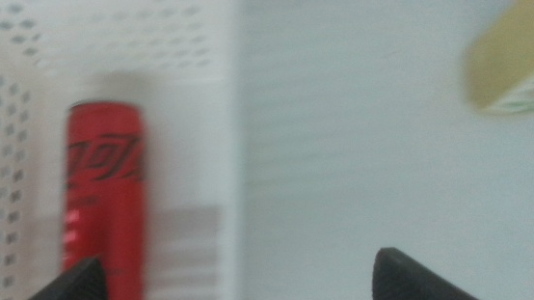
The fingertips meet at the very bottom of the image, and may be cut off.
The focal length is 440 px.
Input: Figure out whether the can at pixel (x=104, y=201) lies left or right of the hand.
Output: left
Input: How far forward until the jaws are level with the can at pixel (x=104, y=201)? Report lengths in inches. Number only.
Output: 5.7
